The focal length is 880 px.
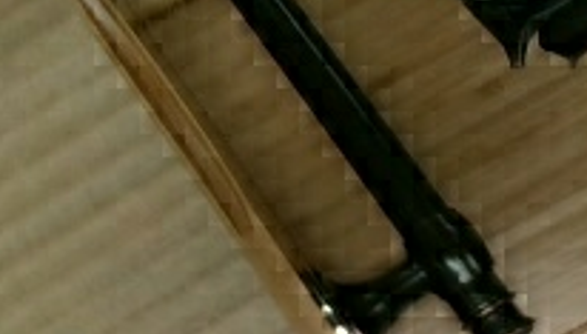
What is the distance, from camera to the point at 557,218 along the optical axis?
387 millimetres

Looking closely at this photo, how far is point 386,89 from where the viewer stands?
0.42 meters

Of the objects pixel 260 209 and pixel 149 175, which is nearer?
pixel 260 209

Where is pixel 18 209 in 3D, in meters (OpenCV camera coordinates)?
(-0.132, 0.021, 0.440)

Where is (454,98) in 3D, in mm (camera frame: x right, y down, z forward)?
(75, -32, 409)

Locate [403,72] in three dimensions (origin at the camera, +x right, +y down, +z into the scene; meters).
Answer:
(0.052, -0.045, 0.416)

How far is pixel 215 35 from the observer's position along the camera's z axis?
17.33 inches

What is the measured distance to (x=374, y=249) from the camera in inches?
15.76

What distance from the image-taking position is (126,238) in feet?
1.40

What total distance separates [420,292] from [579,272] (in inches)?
3.68

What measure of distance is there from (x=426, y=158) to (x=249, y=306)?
4.20 inches

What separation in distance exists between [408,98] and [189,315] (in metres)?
0.14

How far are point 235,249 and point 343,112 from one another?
0.318ft

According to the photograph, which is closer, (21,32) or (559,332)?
(559,332)

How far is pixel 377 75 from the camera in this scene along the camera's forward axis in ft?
1.37

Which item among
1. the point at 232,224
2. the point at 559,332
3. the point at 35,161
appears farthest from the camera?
the point at 35,161

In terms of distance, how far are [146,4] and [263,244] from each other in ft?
0.60

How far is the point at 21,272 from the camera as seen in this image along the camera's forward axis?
17.00 inches

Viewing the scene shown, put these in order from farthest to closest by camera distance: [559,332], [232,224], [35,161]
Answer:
1. [35,161]
2. [559,332]
3. [232,224]

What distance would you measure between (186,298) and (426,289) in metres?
0.13

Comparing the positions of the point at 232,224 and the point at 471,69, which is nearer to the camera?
the point at 232,224

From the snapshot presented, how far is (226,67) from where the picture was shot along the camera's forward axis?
0.43 meters

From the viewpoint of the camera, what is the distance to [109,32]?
0.36 m
